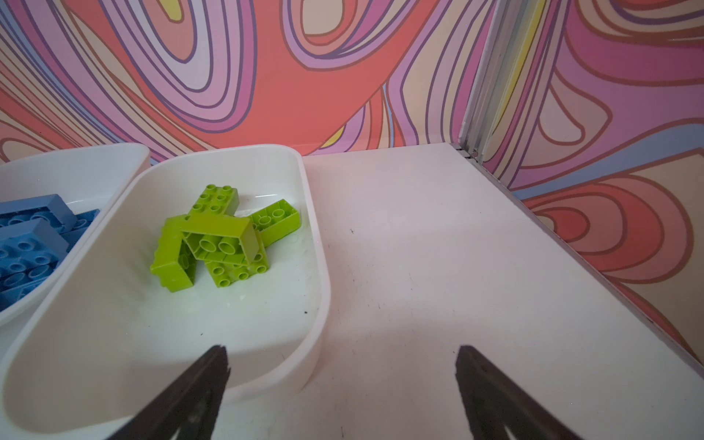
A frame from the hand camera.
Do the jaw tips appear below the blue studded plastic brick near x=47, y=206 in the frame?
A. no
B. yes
B
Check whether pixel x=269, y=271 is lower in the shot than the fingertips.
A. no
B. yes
A
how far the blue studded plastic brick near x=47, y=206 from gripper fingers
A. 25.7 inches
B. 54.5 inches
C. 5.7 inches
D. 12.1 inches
D
